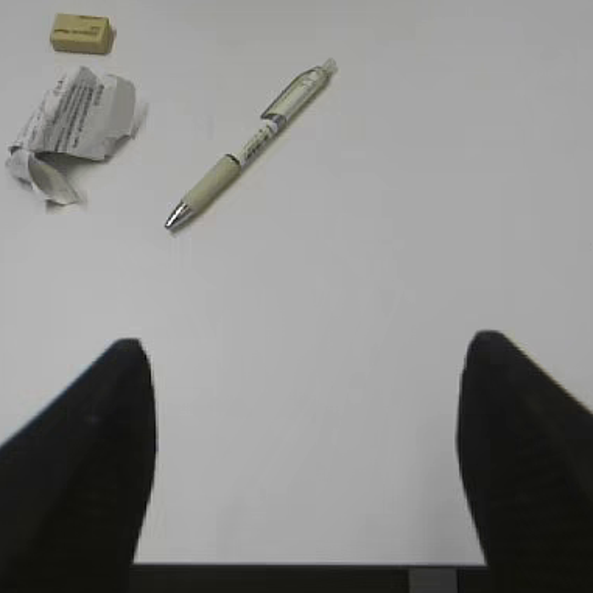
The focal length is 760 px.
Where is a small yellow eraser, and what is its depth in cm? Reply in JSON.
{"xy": [86, 35], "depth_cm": 45.8}
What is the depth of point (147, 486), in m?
0.115
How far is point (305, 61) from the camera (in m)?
0.463
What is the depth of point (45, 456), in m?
0.084
